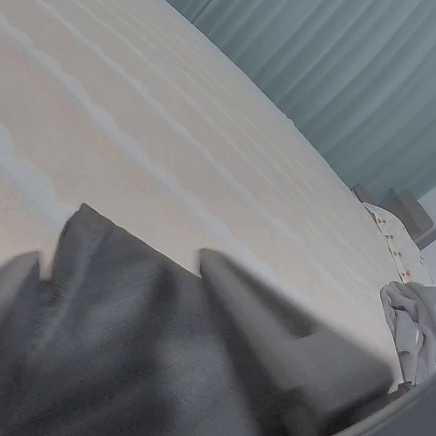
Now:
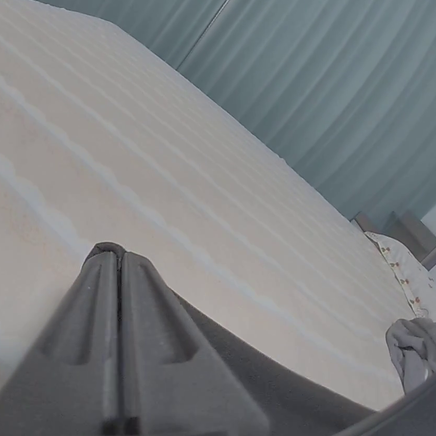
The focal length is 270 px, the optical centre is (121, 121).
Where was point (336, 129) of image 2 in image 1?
[344, 98]
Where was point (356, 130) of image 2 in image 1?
[363, 102]
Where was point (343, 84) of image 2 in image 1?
[355, 55]
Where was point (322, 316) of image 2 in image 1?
[327, 254]
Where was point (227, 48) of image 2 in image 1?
[243, 7]
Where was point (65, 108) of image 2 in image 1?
[98, 30]
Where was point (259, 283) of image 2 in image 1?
[274, 209]
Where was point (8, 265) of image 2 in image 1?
[61, 141]
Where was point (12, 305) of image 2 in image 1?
[67, 175]
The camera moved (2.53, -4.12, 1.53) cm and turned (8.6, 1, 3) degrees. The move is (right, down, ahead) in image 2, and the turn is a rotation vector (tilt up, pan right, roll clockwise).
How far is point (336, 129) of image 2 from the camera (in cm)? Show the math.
In image 1: (344, 98)
Lens distortion: too large to triangulate
Depth ≈ 112.8 cm
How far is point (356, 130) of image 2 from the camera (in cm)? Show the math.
In image 1: (363, 102)
Lens distortion: too large to triangulate
Depth ≈ 108.8 cm
